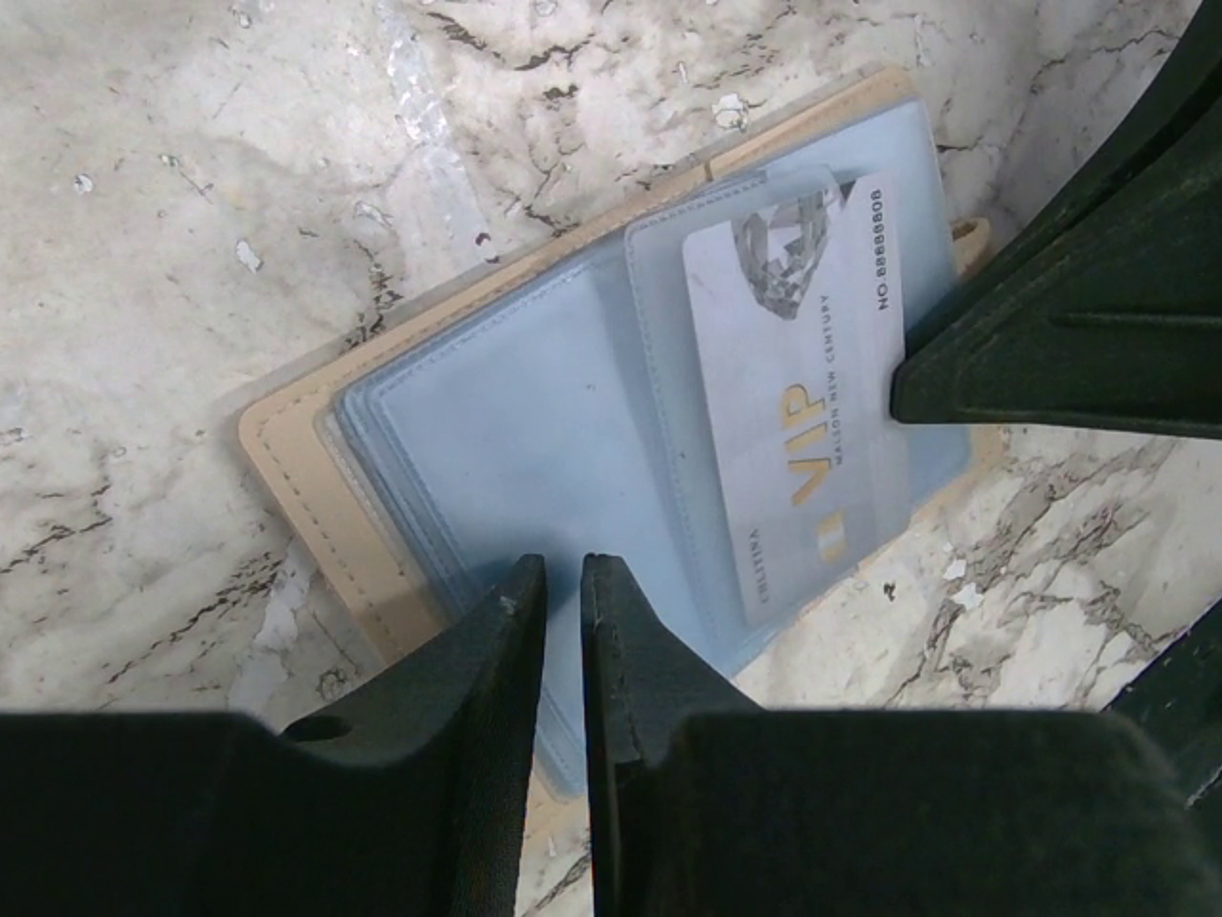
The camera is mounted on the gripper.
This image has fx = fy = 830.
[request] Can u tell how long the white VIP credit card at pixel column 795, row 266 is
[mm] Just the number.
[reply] 83
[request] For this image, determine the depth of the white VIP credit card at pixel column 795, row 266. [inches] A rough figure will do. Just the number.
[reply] 6
